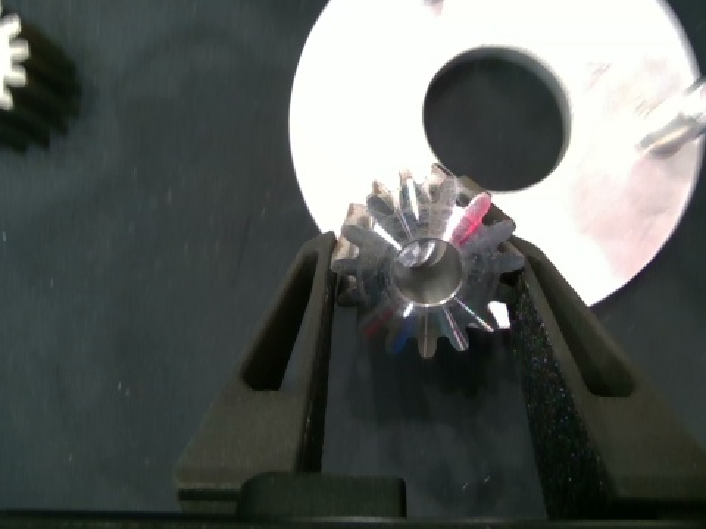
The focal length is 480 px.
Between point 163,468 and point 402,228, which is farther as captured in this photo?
point 163,468

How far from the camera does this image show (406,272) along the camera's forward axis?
4.09 inches

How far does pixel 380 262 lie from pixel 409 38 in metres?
0.09

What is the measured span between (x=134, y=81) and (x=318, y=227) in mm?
82

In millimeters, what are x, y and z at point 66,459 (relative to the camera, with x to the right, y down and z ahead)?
(-96, 66, 165)

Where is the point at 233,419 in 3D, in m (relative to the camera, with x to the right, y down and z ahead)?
(-0.018, 0.023, 0.072)

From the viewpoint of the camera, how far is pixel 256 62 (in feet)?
0.55

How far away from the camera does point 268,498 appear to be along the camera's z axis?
0.06 metres

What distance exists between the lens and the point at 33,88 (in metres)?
0.15

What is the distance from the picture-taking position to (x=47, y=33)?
17.0 centimetres

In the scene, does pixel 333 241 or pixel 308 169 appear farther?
pixel 308 169

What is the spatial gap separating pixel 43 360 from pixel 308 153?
114 millimetres

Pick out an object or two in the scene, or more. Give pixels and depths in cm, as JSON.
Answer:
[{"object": "silvery planetary gear", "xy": [421, 275], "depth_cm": 10.4}]

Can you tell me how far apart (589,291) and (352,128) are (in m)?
0.10

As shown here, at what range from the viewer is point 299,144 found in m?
0.16

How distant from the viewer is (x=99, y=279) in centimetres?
16.6

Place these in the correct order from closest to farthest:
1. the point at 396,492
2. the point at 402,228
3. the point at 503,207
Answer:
the point at 396,492 → the point at 402,228 → the point at 503,207

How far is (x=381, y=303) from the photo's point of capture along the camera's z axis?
4.21 inches
